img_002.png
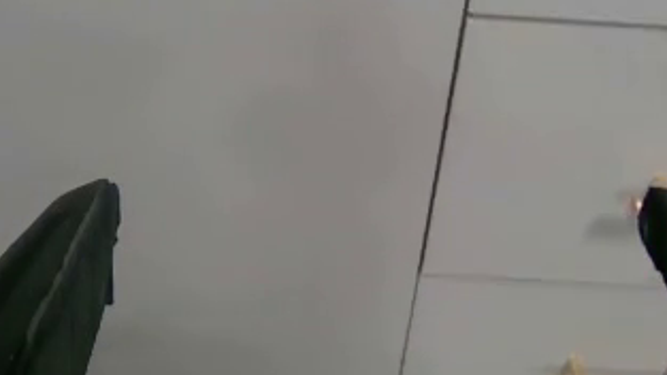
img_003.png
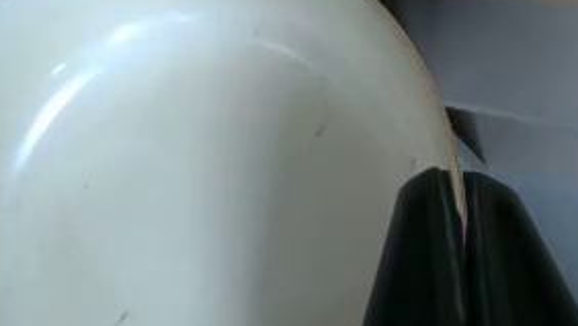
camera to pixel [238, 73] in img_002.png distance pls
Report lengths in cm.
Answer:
Approx. 44.2 centimeters.
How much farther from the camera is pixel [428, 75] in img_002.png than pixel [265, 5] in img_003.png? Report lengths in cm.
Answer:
28.0 centimeters.
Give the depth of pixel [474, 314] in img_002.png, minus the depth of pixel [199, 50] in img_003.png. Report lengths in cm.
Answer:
42.6 centimeters.
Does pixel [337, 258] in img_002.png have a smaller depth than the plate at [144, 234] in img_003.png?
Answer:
No.
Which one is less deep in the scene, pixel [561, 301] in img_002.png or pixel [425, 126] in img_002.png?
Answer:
Pixel [425, 126] in img_002.png.
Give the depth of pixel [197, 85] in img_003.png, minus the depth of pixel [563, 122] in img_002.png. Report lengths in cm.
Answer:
-28.7 centimeters.
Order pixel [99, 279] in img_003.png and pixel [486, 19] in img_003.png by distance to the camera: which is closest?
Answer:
Pixel [99, 279] in img_003.png.
